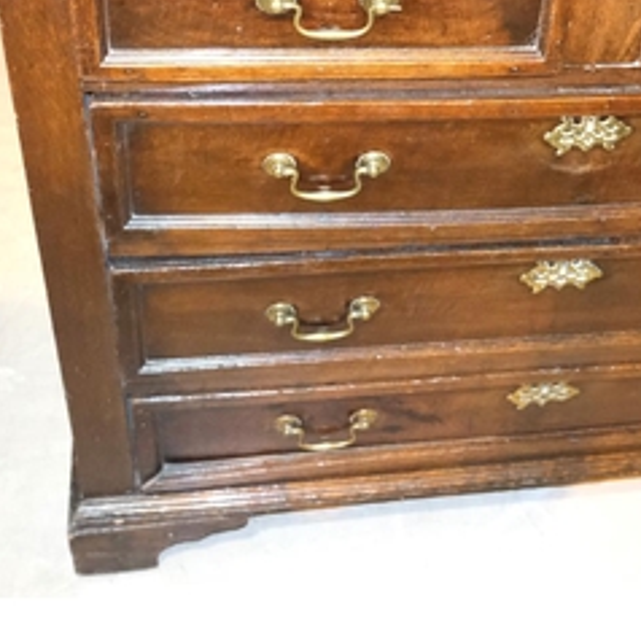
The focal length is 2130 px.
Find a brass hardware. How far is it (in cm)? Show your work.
Pixel: (292, 4)
Opposite edges: (254, 4), (399, 9)
Span in pixels = sqrt((399 - 254)^2 + (9 - 4)^2) = 145 px
Physical span ≈ 10.6 cm
Distance = focal length * physical span / span in pixels = 2130 * 10.6 / 145 = 155.7 cm
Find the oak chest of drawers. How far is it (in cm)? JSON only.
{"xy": [526, 30], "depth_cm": 161.6}
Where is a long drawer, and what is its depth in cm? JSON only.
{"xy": [529, 162], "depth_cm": 171.0}
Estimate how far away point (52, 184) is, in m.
1.64
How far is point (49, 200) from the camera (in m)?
1.65
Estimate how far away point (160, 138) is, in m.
1.63
